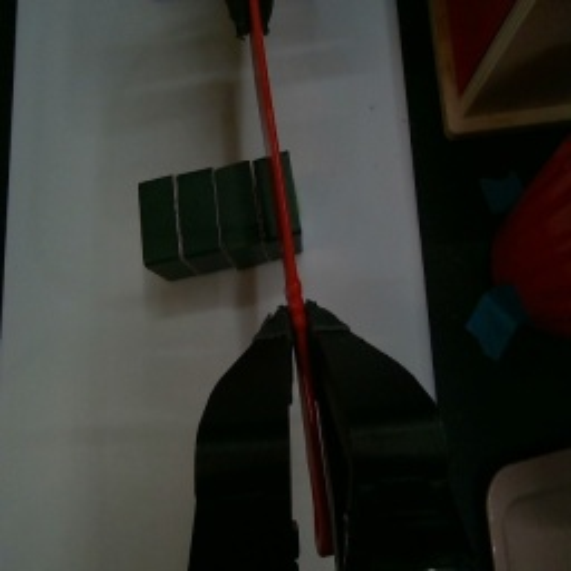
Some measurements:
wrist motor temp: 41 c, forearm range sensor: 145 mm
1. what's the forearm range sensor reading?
the forearm range sensor reads 145 mm.
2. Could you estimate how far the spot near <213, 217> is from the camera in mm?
167 mm
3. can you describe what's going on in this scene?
black gripper fingers are holding a long, thin red object over a white surface, and its far end meets another dark thing at the top edge. a row of dark green blocks sits on the white surface beneath it. off to the right there's a dark area with bits of blue tape, a rounded red object, a wooden-edged item and the corner of something pale.
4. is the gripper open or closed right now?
mostly closed, gripping something
